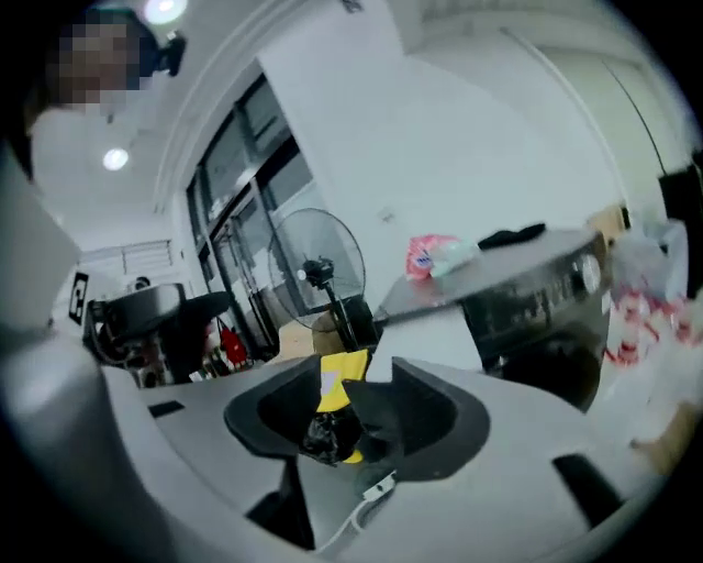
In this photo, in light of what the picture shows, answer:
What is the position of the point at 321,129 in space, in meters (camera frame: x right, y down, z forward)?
(-0.253, -1.230, 1.086)

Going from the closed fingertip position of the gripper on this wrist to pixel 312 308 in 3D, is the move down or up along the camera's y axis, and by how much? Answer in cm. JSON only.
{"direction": "down", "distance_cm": 30.8}

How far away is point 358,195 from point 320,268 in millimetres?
594

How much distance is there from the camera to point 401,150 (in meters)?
0.921

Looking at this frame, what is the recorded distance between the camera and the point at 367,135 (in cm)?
97.6

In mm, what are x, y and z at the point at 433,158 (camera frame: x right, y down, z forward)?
(520, -759, 860)

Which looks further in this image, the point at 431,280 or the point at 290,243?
the point at 290,243

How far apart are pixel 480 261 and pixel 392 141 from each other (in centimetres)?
101.7

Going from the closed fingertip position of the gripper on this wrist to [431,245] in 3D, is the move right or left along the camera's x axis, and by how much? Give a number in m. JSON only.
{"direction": "right", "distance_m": 0.287}

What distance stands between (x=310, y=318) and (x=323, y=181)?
118.7cm

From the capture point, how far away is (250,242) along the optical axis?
214.4 cm

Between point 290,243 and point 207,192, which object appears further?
point 207,192

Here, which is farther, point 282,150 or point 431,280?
point 282,150

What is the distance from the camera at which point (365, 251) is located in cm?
117.5

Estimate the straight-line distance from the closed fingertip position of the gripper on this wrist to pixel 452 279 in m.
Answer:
0.404

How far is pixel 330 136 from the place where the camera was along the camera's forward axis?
107.8cm

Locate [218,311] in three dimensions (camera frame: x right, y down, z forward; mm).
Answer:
(-160, 41, 165)

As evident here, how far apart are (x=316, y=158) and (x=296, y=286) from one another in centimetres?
135.5

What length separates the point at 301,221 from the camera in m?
1.491

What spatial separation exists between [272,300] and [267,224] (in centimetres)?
103.5

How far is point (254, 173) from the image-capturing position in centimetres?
176.5

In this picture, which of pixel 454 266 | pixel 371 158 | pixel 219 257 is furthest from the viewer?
pixel 219 257

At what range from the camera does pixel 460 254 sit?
47.3 cm

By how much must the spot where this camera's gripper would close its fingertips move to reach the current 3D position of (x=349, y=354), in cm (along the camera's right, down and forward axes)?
(-0.4, 36.7, 74.8)

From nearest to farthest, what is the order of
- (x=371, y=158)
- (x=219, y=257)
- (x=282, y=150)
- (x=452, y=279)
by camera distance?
1. (x=452, y=279)
2. (x=371, y=158)
3. (x=282, y=150)
4. (x=219, y=257)

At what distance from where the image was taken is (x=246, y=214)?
6.830ft

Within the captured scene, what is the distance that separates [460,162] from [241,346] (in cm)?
334.2
